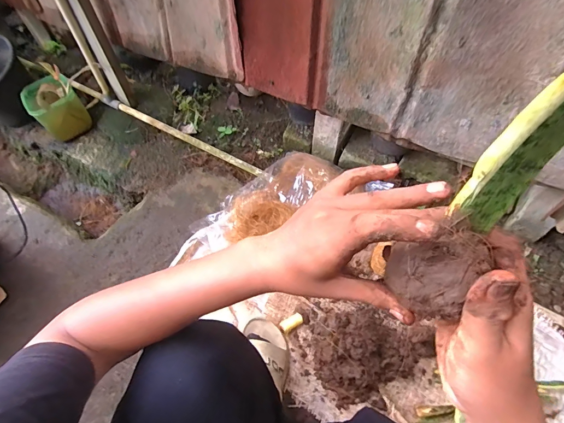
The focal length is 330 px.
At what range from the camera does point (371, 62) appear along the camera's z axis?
65.0 centimetres

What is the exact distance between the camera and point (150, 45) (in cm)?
91.2

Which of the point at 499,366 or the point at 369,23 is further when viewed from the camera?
the point at 369,23

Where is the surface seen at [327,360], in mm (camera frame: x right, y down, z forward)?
(94, 322, 710)

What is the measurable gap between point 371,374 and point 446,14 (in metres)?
0.648

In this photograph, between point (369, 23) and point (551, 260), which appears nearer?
point (369, 23)

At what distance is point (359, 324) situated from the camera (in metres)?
0.712

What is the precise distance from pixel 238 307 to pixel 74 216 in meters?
0.709

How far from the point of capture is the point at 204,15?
30.22 inches

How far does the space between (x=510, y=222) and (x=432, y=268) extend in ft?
2.722

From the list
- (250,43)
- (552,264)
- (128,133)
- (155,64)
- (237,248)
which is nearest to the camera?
(237,248)

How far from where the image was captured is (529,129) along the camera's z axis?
0.167 meters

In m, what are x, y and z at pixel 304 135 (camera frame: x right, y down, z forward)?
(0.063, -0.234, 1.026)

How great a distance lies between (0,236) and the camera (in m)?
0.898

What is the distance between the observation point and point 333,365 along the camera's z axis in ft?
2.315

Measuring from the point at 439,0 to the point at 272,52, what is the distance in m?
0.343

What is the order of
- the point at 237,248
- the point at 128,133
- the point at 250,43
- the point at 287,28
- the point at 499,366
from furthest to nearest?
the point at 128,133 → the point at 250,43 → the point at 287,28 → the point at 237,248 → the point at 499,366

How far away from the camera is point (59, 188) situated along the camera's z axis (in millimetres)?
1179

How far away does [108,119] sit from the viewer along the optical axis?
113.3 cm

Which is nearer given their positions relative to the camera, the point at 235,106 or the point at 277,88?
the point at 277,88

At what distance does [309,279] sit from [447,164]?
861 mm

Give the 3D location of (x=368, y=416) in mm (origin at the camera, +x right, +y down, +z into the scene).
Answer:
(151, 365, 592)

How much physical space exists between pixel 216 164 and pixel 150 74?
550 mm
